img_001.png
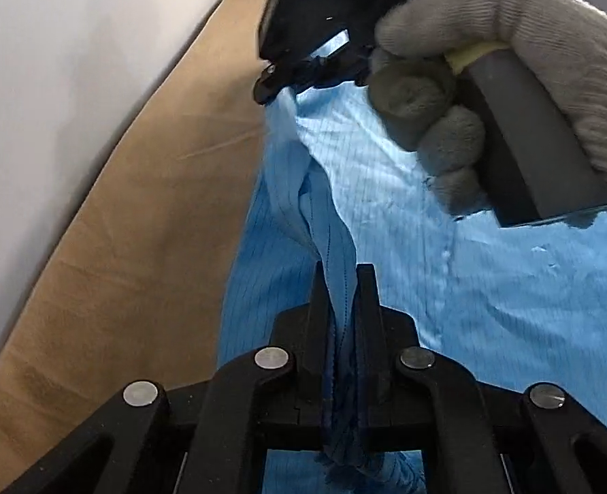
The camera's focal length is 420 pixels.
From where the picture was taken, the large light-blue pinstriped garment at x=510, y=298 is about 28.3 cm away.
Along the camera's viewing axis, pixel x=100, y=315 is 23.5 cm out.
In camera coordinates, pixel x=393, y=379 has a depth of 7.8 cm.
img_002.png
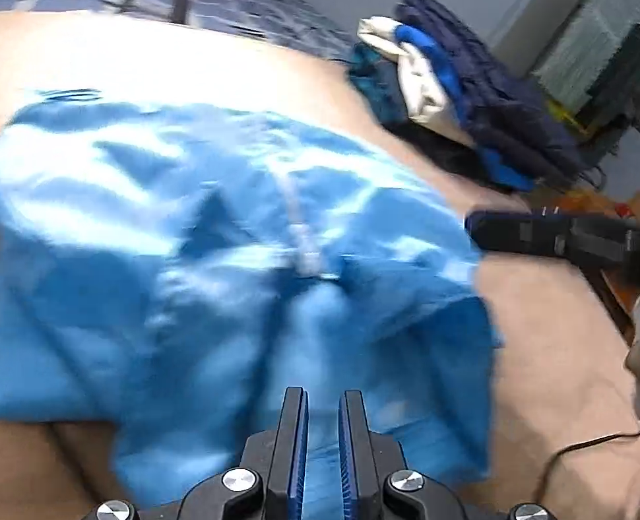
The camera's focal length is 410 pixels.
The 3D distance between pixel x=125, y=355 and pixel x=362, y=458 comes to 11.1 cm.
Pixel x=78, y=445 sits 13.9 cm from the camera.
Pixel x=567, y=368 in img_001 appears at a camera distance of 24.0 cm.
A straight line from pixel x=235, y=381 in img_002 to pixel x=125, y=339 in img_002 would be 5.0 cm long.
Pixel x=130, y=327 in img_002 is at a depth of 15.6 cm.
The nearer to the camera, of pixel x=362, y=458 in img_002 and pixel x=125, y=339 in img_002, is pixel x=362, y=458 in img_002.
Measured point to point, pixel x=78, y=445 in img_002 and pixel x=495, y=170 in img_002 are 57.4 cm apart.
